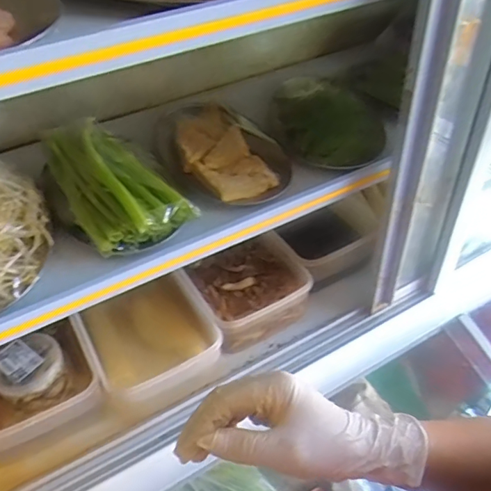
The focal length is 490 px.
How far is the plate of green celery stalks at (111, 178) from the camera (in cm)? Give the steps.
Edge pixels: (43, 134), (161, 241)
Actual size ~ 19.7 cm
Size in the image = sqrt((161 - 43)**2 + (241 - 134)**2) = 159 px
Depth = focal length * actual size / size in the image = 490 * 19.7 / 159 = 60.7 cm
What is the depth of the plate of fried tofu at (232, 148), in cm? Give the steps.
Edge pixels: (166, 116), (282, 192)
Actual size ~ 19.4 cm
Size in the image = sqrt((282 - 166)**2 + (192 - 116)**2) = 139 px
Depth = focal length * actual size / size in the image = 490 * 19.4 / 139 = 68.4 cm
